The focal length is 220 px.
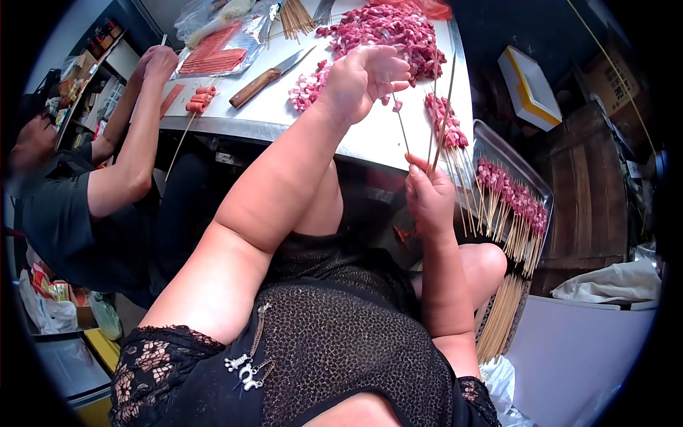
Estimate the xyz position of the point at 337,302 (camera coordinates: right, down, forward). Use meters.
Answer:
(-0.002, 0.112, 0.240)

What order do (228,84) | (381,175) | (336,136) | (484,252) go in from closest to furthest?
(336,136)
(484,252)
(228,84)
(381,175)

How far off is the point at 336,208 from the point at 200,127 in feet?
1.125

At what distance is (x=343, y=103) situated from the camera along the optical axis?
0.232 metres

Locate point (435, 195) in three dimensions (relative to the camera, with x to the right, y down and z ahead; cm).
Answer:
(13.3, -1.5, 28.1)

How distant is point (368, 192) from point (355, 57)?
20.19 inches

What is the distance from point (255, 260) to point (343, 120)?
0.198m

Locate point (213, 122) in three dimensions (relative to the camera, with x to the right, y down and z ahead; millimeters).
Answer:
(-263, -176, 381)

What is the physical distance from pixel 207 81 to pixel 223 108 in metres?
0.128

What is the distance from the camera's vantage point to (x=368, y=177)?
2.540 feet

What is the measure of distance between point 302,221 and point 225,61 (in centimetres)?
46.5

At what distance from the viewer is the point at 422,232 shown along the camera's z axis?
30.6cm

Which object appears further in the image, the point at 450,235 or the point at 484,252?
the point at 484,252

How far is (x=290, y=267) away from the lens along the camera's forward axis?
341 mm

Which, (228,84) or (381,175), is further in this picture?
(381,175)

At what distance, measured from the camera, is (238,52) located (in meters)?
0.407

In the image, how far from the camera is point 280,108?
0.381 meters

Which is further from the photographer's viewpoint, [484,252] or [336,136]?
[484,252]

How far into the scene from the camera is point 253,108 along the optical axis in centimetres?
38.3

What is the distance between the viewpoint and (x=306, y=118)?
241 mm

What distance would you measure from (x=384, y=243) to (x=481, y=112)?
748 mm

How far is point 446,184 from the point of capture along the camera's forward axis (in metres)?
0.289

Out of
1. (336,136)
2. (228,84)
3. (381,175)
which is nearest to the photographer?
(336,136)
